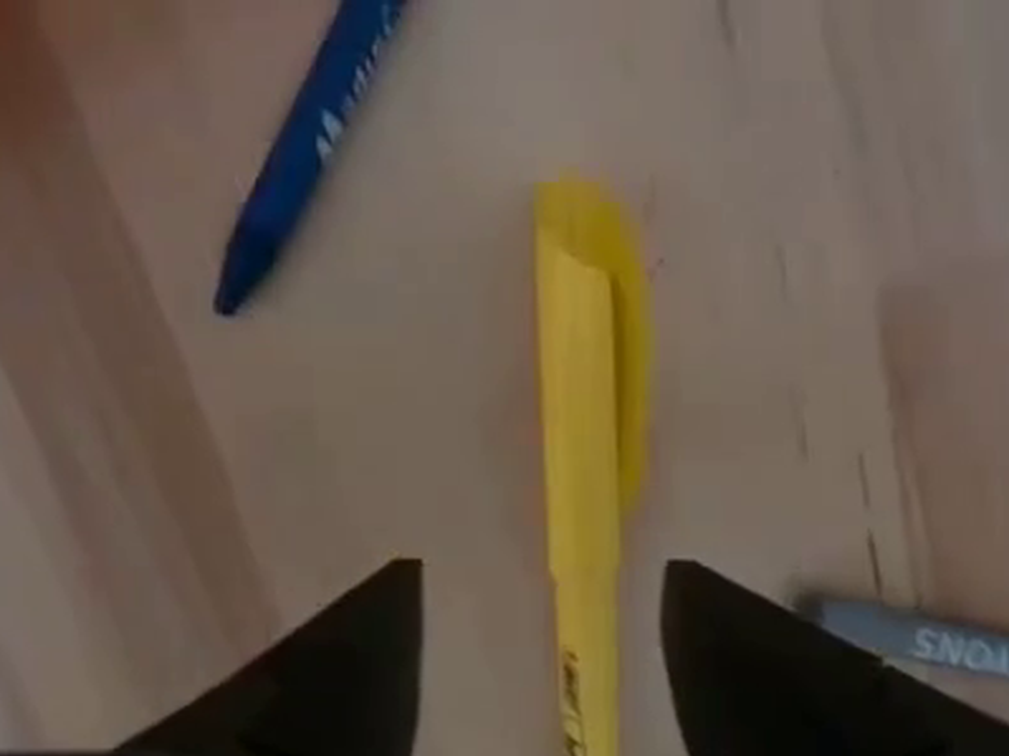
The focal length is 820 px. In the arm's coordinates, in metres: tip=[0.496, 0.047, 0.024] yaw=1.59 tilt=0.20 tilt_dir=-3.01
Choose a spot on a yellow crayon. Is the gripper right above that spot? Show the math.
Yellow crayon: at (582, 529)
Spot straight below the gripper: (550, 560)
Gap right in the image ≈ 0.005 m
Gap up in the image ≈ 0.005 m
Image right, in the arm's axes = (cos(yaw), sin(yaw)) = (cos(1.59), sin(1.59)) = (-0.019, 1.000)
Image up, in the arm's axes = (-sin(yaw), cos(yaw)) = (-1.000, -0.019)
Move = gap right · image right + gap up · image up = 0.005 · (-0.019, 1.000) + 0.005 · (-1.000, -0.019) = (-0.005, 0.005) m
New position = tip + move = (0.496, 0.047) + (-0.005, 0.005) = (0.491, 0.052) m
Length of the move = √((-0.005)² + 0.005²) = 0.007 m
Lined up (within 0.02 m)? 0.007 < 0.02, so yes
